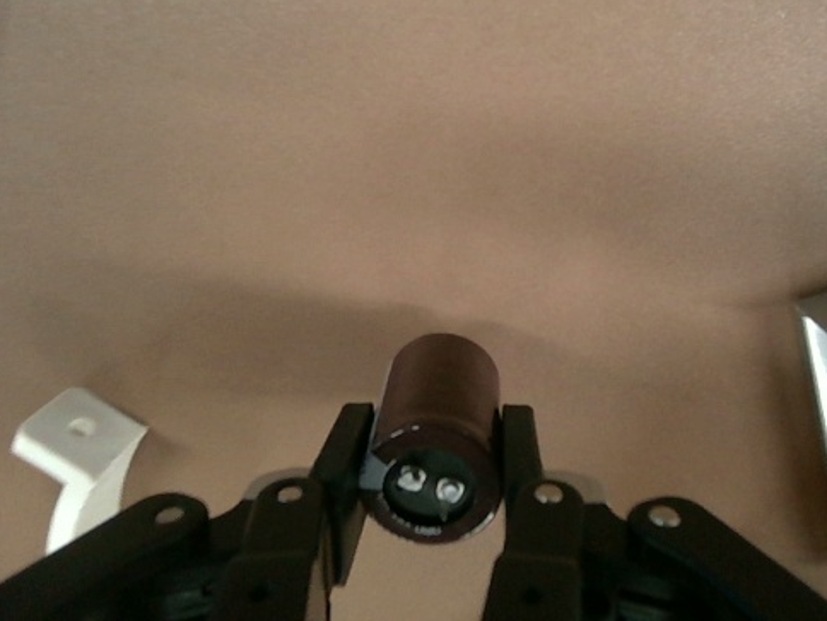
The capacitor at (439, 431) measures 3cm across.
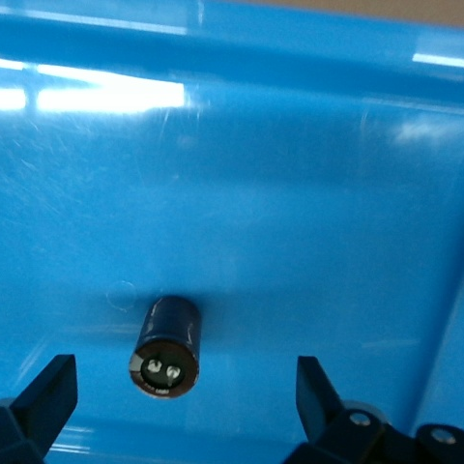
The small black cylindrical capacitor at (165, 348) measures 3cm across.
